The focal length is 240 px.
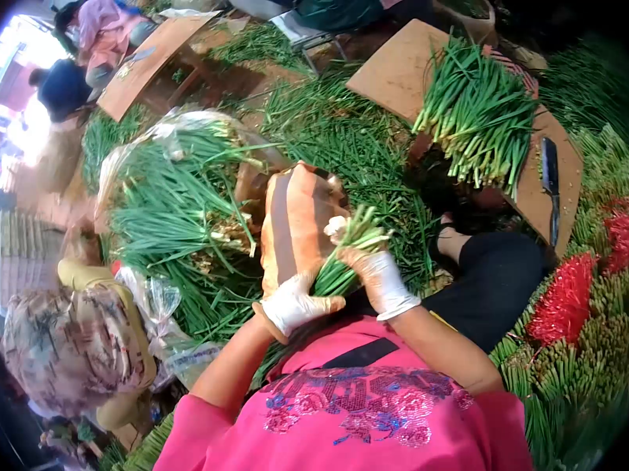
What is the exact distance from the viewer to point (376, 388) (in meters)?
0.205

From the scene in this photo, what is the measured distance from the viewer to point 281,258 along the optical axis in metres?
0.404

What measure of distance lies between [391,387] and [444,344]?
0.107 meters

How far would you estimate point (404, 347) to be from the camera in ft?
0.998

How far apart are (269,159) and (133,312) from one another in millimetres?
672

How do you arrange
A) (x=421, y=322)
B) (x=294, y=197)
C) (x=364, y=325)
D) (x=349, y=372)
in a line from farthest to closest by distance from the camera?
(x=294, y=197) → (x=364, y=325) → (x=421, y=322) → (x=349, y=372)

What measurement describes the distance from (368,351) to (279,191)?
29.6 centimetres

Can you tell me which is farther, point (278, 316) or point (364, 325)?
point (364, 325)

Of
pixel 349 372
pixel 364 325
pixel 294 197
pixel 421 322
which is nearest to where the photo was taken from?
pixel 349 372

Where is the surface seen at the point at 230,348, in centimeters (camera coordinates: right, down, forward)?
(-11.5, 15.7, 29.2)

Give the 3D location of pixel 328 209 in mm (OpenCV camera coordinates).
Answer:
(25, -45, 414)

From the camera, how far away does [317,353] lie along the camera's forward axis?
1.052 feet

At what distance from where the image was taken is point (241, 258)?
0.559 m

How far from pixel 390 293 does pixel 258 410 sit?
0.688ft

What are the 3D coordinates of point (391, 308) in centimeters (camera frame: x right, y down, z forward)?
(9.9, 9.3, 28.9)

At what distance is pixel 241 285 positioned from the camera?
575mm

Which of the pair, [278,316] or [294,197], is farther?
[294,197]

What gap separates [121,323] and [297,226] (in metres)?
0.663

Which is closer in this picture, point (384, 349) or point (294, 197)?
point (384, 349)

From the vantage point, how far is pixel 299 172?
0.427m

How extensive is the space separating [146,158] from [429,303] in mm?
790

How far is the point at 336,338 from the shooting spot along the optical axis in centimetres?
33.4

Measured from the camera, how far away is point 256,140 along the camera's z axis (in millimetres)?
514
